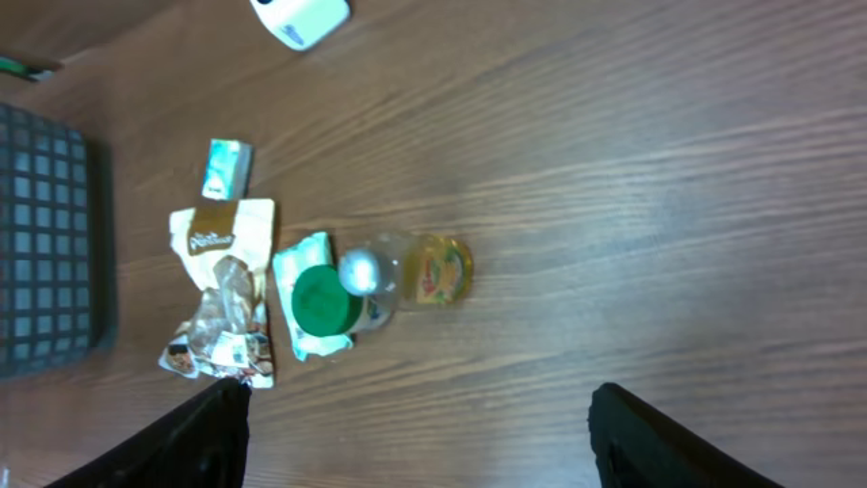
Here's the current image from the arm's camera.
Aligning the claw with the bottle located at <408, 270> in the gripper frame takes 1.6 cm left and 7.8 cm down.
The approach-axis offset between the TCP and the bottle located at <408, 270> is 20.6 cm.
